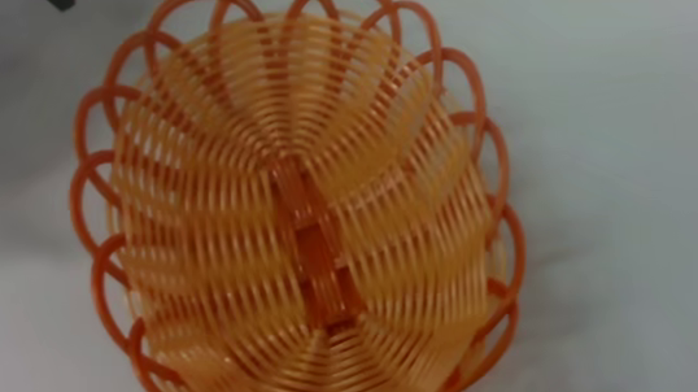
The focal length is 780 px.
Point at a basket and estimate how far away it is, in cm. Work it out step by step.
Pixel: (308, 256)
Opposite edges: (94, 261), (507, 166)
Apparent span = √((507 − 94)² + (261 − 166)²) = 424 px
Real span ≈ 12.7 cm
Depth = focal length × real span ÷ apparent span = 780 × 12.7 ÷ 424 = 23.4 cm
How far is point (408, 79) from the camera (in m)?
0.265
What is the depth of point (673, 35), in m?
0.310
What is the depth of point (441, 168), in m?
0.253
